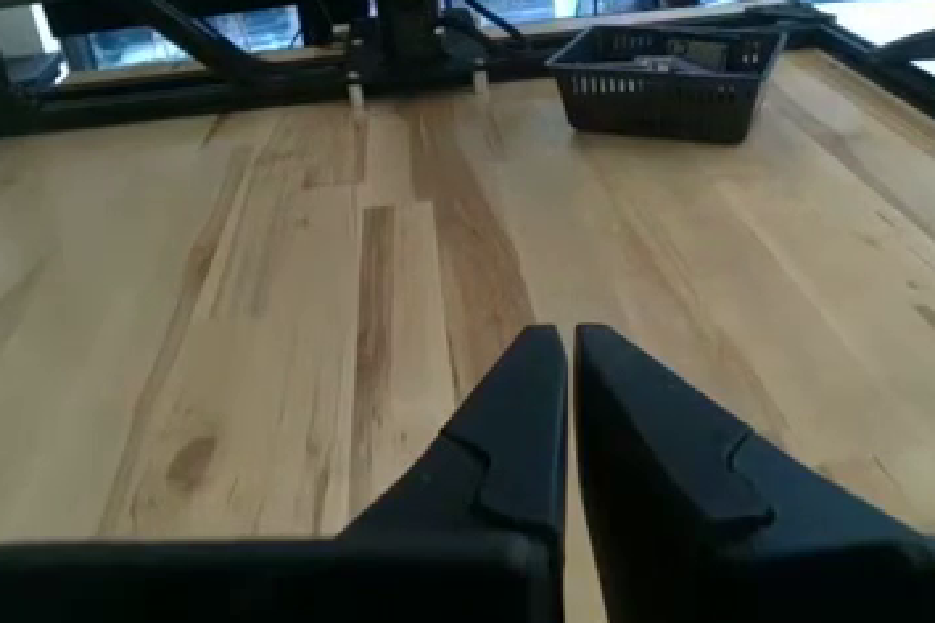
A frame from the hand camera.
What depth would a depth sensor at the camera report for the dark basket? Roughly is fine. -> 61 cm.
will need to grip the dark basket, how wide is it
Roughly is fine. -> 14 cm.
